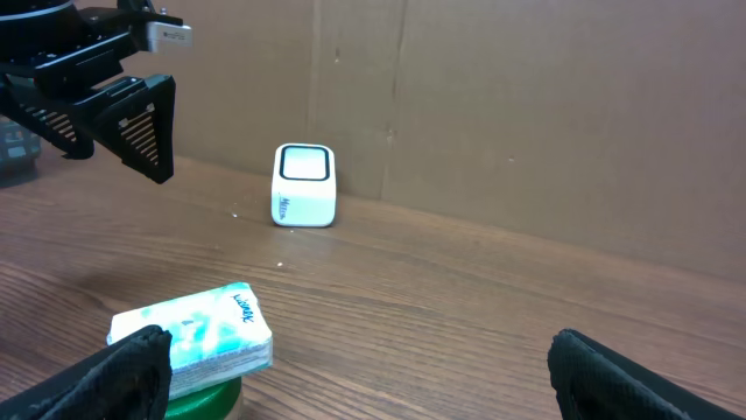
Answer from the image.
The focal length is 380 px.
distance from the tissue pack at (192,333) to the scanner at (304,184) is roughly 34.6 centimetres
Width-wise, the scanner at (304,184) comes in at 8.8 centimetres.
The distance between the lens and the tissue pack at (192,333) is 19.6 centimetres.
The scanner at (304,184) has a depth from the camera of 52.8 centimetres.
